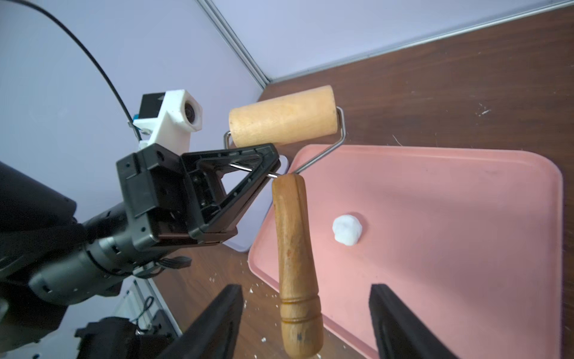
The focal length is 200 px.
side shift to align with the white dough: 7.5 cm right
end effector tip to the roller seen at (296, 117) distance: 12.2 cm
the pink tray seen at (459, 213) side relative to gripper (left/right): right
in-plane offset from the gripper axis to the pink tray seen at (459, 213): 20.8 cm right and 6.1 cm down
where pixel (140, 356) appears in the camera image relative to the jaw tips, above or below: below
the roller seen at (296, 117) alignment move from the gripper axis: 0.2 cm left and 5.9 cm up
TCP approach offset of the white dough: 18.1 cm
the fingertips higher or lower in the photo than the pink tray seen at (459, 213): lower
